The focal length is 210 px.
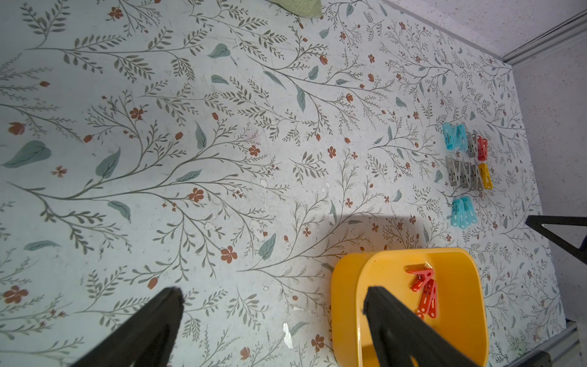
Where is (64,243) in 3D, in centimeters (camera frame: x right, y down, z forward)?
(-20.5, 5.6, 19.5)

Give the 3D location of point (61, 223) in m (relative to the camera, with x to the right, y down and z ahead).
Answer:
(-0.208, 0.037, 0.196)

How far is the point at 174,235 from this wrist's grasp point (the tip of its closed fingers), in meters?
0.180

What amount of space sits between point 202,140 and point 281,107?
0.408 feet

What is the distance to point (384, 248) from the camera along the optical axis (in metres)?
0.344

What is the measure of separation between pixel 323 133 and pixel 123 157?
0.875 feet

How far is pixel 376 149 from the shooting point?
373 millimetres

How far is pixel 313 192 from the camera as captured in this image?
0.307 metres

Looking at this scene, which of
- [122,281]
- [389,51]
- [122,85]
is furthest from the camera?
[389,51]

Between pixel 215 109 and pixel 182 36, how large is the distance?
0.098m

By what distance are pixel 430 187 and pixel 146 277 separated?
0.499 m

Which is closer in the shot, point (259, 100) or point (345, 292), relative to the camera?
point (345, 292)

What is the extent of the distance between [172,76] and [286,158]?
175mm

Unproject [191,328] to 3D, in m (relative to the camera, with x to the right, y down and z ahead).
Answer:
(-0.096, 0.151, 0.226)

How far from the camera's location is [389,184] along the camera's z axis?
37.1 cm

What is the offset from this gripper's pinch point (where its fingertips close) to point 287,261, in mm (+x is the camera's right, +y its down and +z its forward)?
(11, 50, 183)

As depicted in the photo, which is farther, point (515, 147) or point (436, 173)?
point (515, 147)

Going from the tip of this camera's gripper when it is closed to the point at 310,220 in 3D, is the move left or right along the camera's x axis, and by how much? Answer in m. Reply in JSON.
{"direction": "right", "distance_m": 0.044}

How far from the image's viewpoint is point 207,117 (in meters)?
0.264

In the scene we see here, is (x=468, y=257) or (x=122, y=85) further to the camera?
(x=468, y=257)

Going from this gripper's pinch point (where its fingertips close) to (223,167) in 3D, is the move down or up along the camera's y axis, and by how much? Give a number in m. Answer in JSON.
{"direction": "up", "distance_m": 0.067}

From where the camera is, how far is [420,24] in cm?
49.2

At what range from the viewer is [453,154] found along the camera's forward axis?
1.543ft

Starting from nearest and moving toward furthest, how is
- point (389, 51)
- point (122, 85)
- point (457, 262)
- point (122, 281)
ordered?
point (122, 281) → point (122, 85) → point (457, 262) → point (389, 51)

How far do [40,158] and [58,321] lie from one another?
0.475 feet

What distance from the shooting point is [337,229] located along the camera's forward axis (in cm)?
31.5

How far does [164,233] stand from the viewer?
0.749 feet
